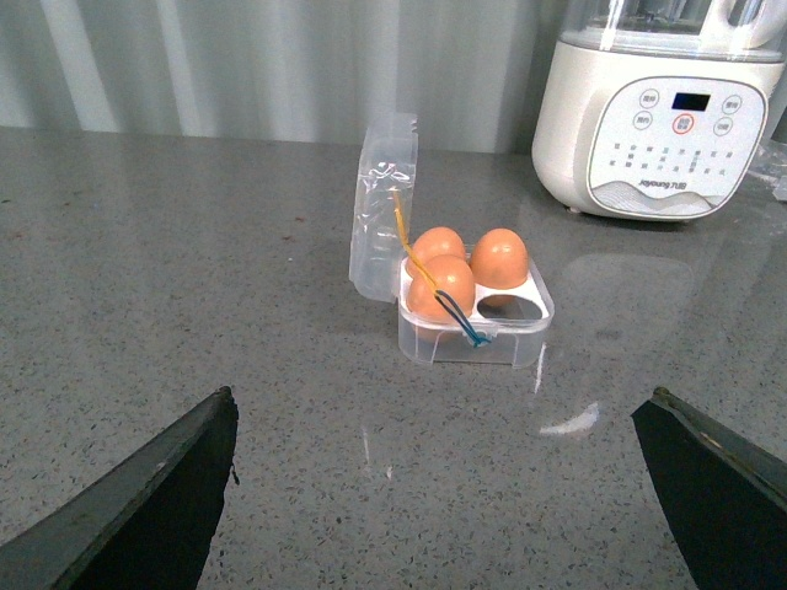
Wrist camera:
What is the projected distance from the fingertips to the egg at [438, 240] along the approach direction in cm? Number only.
23.9
Tell me the sideways offset of the egg at [438, 240] relative to the end effector. Use cm. Number only. Positive means left.
-2.3
